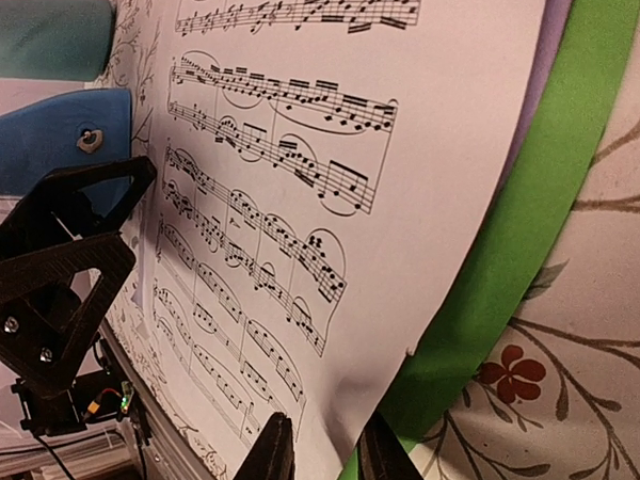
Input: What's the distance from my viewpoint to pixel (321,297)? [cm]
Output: 11.0 centimeters.
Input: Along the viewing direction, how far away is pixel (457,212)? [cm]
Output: 7.5 centimeters.
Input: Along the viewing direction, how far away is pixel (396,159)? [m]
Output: 0.085 meters.
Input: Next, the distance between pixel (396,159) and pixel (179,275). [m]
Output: 0.153 meters.
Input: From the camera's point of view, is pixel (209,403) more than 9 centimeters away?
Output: Yes.
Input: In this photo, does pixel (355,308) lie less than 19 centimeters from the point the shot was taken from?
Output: Yes.
